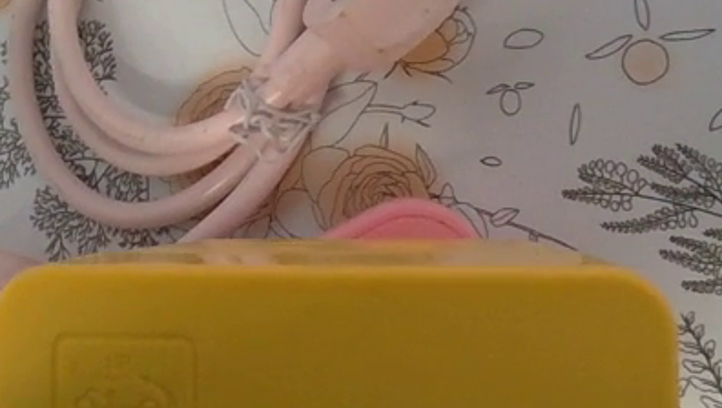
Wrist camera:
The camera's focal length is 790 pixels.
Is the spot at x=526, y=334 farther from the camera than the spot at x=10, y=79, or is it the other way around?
spot at x=10, y=79
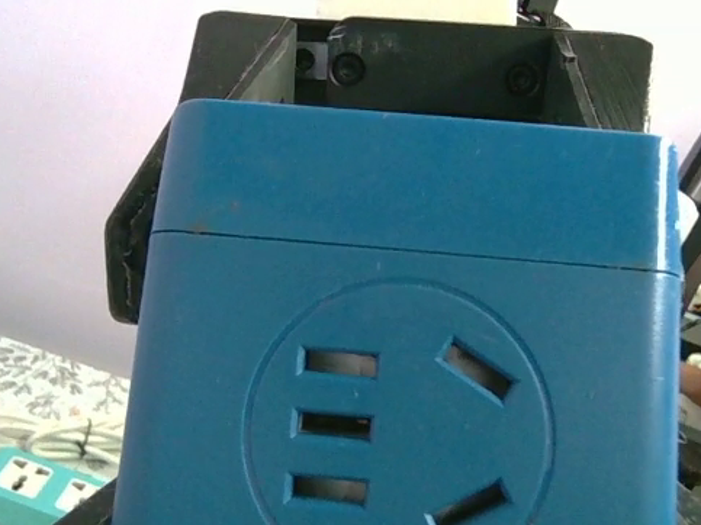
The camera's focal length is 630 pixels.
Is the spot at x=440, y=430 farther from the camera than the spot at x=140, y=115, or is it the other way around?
spot at x=140, y=115
